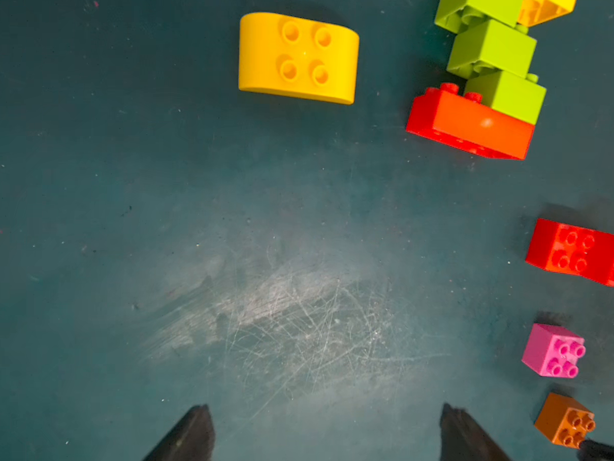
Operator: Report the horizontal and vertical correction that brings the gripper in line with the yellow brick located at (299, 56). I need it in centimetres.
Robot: left by 1.5 centimetres, up by 8.5 centimetres
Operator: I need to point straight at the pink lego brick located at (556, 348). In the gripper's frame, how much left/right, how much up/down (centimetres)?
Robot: right by 17.0 centimetres, down by 9.8 centimetres
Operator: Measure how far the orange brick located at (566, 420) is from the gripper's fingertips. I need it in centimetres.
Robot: about 28.3 centimetres
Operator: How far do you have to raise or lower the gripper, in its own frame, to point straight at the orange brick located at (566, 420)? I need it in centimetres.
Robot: down by 16.5 centimetres
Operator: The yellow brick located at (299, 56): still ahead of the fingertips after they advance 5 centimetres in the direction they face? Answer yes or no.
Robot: yes
